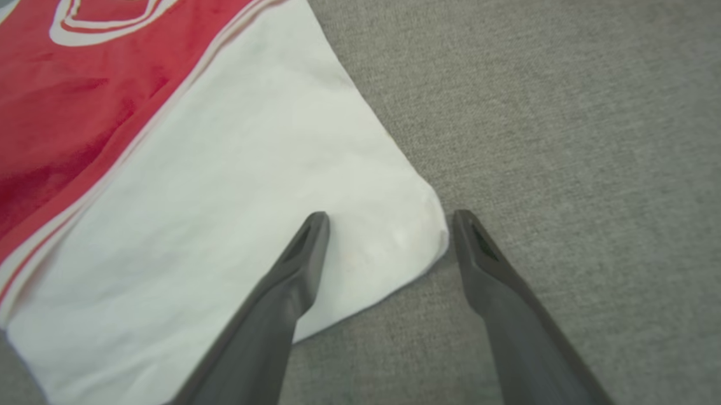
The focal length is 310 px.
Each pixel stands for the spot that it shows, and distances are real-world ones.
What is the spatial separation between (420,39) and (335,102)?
0.151ft

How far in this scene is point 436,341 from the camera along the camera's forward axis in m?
0.092

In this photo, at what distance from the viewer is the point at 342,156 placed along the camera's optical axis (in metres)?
0.111

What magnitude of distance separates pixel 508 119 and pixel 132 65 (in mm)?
170

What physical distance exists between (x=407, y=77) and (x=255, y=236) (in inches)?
3.22

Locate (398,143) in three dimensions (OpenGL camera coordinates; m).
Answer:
(0.014, 0.021, -0.112)

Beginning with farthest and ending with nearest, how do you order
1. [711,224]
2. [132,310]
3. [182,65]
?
1. [182,65]
2. [132,310]
3. [711,224]

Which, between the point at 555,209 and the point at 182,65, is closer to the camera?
the point at 555,209

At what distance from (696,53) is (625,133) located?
1.72 inches

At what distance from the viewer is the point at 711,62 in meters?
0.094

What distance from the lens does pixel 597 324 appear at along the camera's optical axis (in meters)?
0.083

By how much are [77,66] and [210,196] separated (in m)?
0.134

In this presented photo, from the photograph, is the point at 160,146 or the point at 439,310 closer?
the point at 439,310

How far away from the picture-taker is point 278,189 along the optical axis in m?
0.112

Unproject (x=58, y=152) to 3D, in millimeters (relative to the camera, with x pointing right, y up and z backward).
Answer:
(-117, 20, -123)

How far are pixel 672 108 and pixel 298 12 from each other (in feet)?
0.452

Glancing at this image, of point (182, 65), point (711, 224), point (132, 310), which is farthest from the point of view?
point (182, 65)

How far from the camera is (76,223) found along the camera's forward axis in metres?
0.112

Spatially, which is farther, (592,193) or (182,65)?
(182,65)

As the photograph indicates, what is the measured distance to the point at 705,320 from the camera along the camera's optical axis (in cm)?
7.7

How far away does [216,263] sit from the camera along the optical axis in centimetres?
10.8

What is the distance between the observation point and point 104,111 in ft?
0.445

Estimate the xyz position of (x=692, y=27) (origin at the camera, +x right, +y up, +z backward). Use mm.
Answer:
(120, 64, -100)
